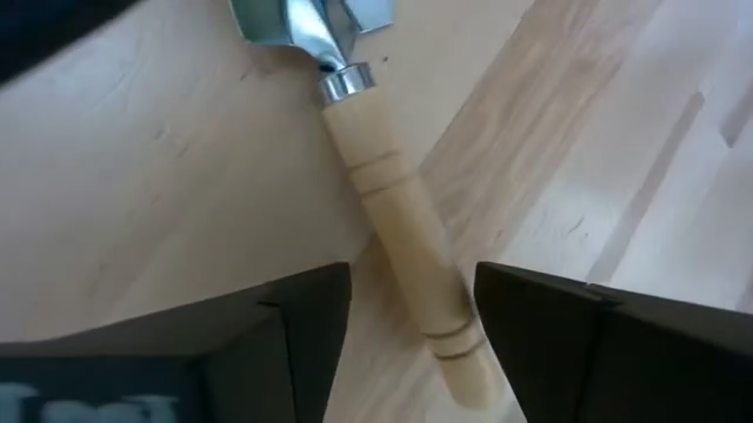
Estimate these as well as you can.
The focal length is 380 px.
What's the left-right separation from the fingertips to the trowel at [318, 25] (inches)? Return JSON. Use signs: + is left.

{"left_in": 1.0}

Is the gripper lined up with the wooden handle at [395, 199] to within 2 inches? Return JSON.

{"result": true}

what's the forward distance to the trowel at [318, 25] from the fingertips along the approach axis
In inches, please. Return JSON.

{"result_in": 0.2}

